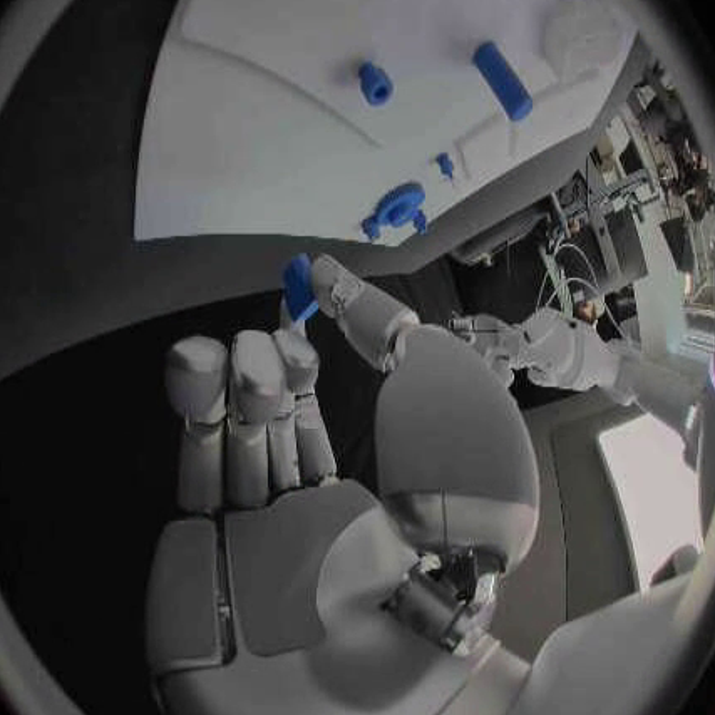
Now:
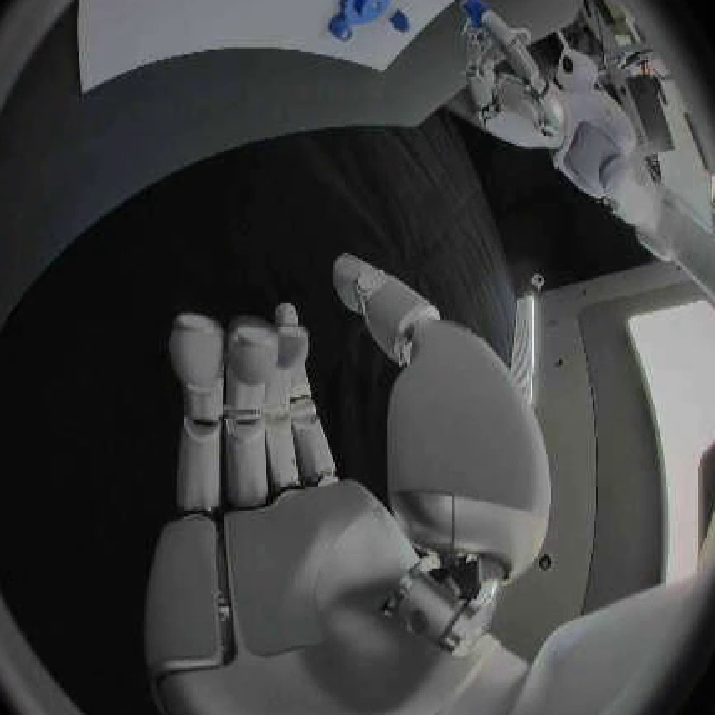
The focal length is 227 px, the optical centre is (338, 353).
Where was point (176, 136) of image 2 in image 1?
[209, 283]
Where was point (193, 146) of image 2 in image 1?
[221, 290]
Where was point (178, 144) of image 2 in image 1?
[209, 288]
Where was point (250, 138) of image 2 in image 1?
[271, 287]
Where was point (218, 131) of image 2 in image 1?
[246, 282]
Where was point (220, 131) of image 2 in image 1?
[247, 282]
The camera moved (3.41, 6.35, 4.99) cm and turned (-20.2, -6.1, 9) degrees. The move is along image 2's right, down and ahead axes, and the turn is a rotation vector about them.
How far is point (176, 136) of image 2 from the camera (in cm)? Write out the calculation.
In image 1: (209, 283)
Lens distortion: too large to triangulate
Estimated depth ≈ 16.0 cm
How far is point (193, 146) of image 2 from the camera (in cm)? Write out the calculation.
In image 1: (221, 290)
Lens distortion: too large to triangulate
Estimated depth ≈ 19.1 cm
